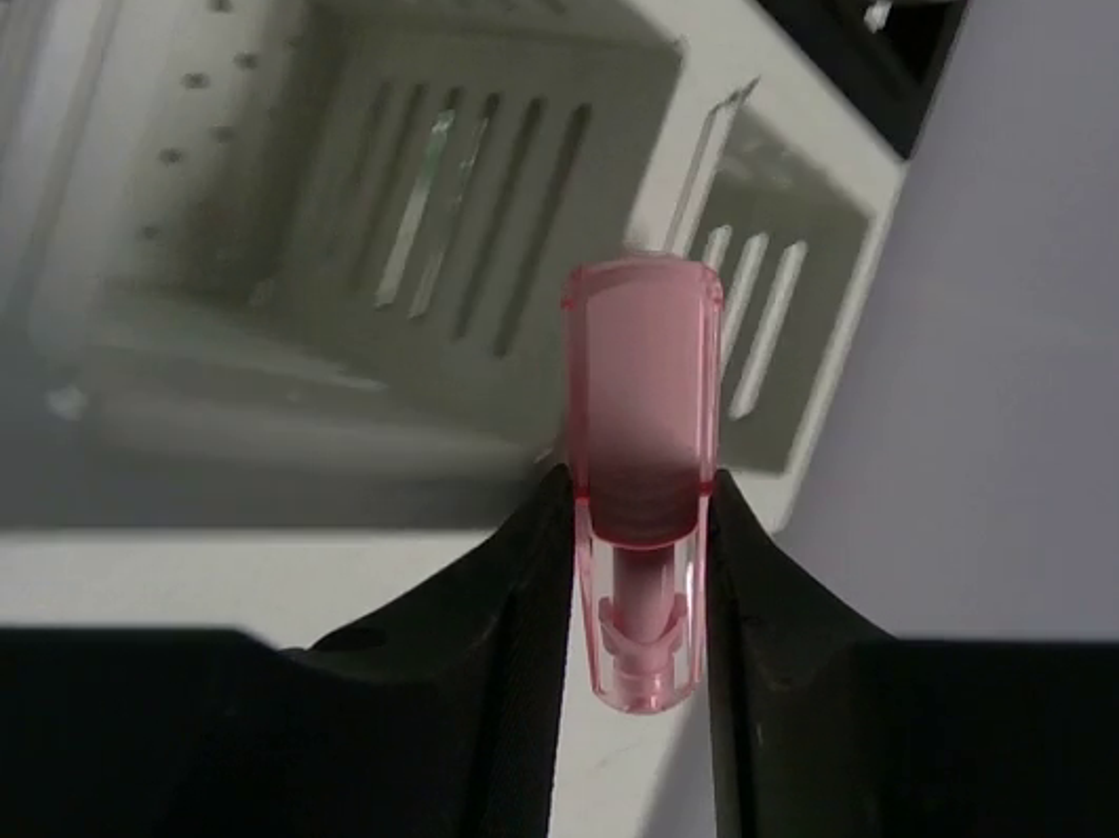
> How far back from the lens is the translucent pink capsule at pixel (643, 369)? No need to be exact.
roughly 14 cm
